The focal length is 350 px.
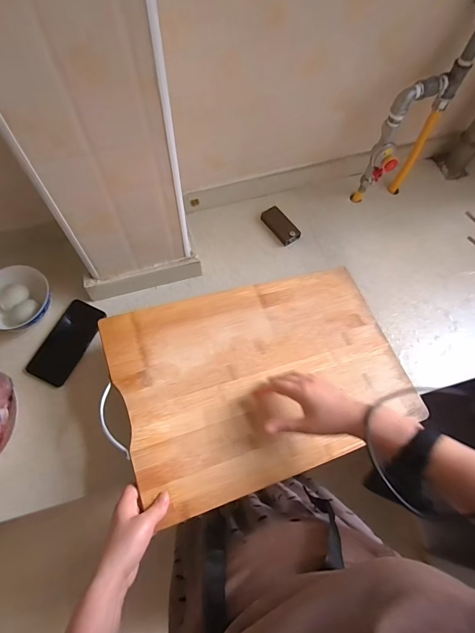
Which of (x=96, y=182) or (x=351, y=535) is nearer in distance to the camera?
(x=351, y=535)

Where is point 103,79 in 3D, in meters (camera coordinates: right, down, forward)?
(-0.142, -0.247, 0.375)

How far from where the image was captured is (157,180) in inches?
20.27

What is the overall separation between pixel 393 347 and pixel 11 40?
704mm

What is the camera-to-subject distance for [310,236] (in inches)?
31.41

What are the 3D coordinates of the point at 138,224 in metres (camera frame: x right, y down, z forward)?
(-0.166, -0.150, 0.582)

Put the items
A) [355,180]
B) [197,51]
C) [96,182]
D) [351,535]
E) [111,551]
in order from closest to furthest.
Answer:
[111,551] → [351,535] → [96,182] → [197,51] → [355,180]

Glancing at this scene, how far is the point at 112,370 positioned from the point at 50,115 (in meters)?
0.332

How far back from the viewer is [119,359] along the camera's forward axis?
0.532m

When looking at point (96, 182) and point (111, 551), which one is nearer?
point (111, 551)

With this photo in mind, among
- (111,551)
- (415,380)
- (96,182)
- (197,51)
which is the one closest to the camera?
(111,551)

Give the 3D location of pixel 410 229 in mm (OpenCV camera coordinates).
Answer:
(387, -192, 823)

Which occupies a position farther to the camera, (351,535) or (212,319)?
(212,319)

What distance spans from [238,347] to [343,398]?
196 millimetres

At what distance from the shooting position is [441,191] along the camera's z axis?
886mm

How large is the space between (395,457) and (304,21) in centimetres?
66.8

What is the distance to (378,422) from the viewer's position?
16.72 inches

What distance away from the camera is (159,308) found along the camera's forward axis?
59.3cm

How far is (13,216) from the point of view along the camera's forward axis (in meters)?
0.698

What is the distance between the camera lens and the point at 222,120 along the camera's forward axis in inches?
26.85

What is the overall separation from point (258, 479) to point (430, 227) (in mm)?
677

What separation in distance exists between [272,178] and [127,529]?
2.370 ft

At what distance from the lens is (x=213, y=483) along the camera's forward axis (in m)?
0.486
